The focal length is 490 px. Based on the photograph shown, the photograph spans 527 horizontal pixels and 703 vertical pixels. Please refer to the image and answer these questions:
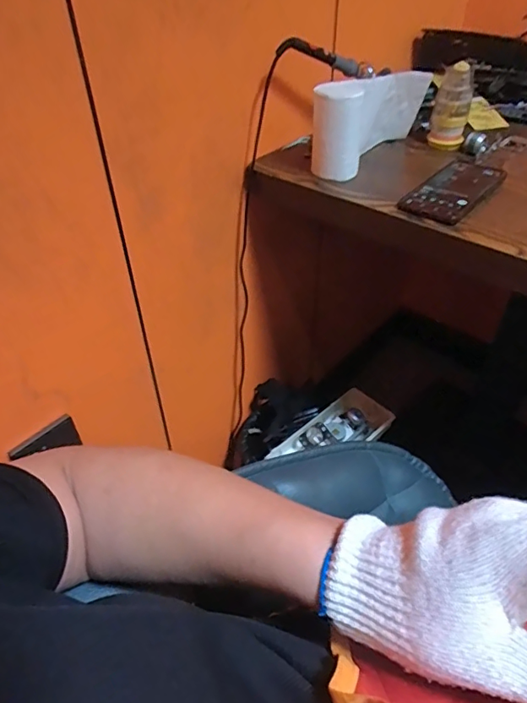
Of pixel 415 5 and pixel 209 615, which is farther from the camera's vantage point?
pixel 415 5

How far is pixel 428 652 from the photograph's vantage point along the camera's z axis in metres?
0.232

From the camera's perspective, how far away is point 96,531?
331mm

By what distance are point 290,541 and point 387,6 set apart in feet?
2.553

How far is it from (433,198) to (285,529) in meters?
0.441

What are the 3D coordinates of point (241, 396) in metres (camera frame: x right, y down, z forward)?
(-0.042, 0.086, 0.935)

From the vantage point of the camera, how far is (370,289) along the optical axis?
40.40 inches

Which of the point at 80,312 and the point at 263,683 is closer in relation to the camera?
the point at 263,683

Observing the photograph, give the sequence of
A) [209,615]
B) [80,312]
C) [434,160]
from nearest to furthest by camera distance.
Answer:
1. [209,615]
2. [80,312]
3. [434,160]

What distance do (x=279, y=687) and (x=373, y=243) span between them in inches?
32.53

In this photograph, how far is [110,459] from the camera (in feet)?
1.165

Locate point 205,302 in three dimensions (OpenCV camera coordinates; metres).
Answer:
(-0.089, -0.074, 0.755)

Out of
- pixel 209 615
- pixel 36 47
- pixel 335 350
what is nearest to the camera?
pixel 209 615

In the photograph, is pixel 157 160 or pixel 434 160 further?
pixel 434 160

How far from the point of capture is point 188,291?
2.381 ft

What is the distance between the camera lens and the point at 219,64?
54.5cm

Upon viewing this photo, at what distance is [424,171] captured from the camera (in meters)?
0.685

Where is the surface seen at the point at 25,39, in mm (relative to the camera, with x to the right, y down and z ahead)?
(-189, -248, 391)

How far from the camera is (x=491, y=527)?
0.230 m

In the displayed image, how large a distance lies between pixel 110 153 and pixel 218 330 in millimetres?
351

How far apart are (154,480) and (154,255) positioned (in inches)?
15.52

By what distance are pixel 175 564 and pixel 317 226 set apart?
0.625 metres

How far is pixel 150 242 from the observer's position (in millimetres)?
640
